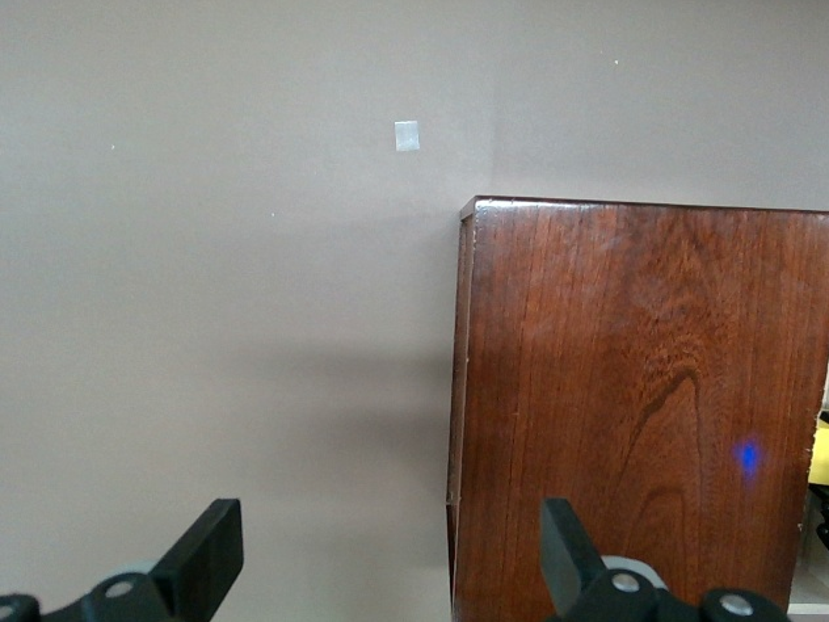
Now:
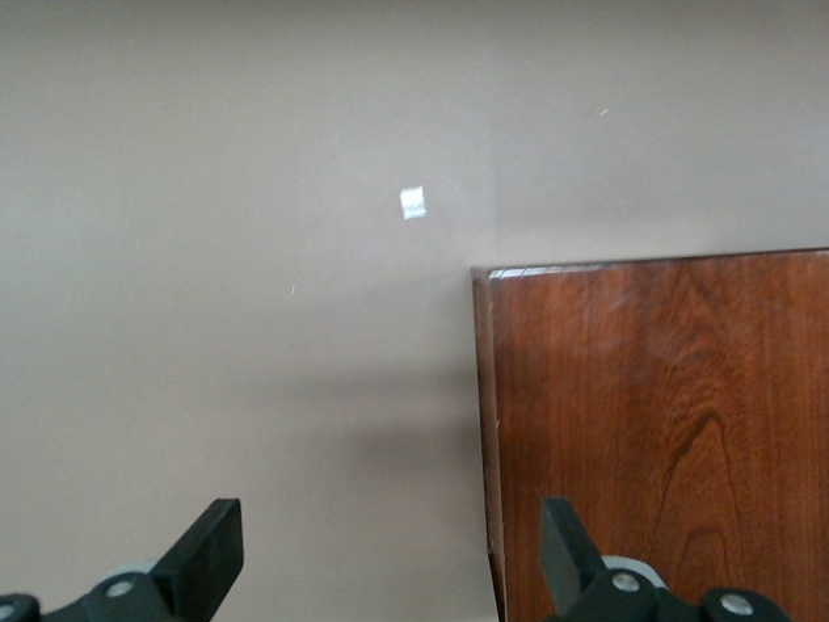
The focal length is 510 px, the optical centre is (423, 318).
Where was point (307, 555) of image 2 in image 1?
[263, 490]
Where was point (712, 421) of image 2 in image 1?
[689, 380]
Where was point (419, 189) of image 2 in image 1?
[414, 123]
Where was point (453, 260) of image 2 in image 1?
[442, 201]
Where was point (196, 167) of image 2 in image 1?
[181, 71]
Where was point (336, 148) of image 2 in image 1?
[332, 68]
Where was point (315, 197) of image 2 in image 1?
[305, 118]
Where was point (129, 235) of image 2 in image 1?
[103, 137]
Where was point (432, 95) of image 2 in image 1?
[439, 22]
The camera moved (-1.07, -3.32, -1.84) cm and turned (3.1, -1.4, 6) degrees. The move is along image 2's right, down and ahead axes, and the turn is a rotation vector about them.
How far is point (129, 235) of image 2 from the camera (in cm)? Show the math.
Same point in image 1: (103, 137)
Lens distortion: small
Corrected for the turn = (103, 137) rotated by (-3.1, 1.4, -6) degrees = (110, 202)
Shift in y = 202 - 235 = -33 px
Pixels from centre = 202 - 318 = -116 px
Depth = (focal length * move down - pixels from centre * move ahead) / shift = (510 * (-3.32) - (-116) * (-1.84)) / (-33) = (-1693.2 - 213.44) / (-33) = -1906.64 / (-33) = 57.8 cm
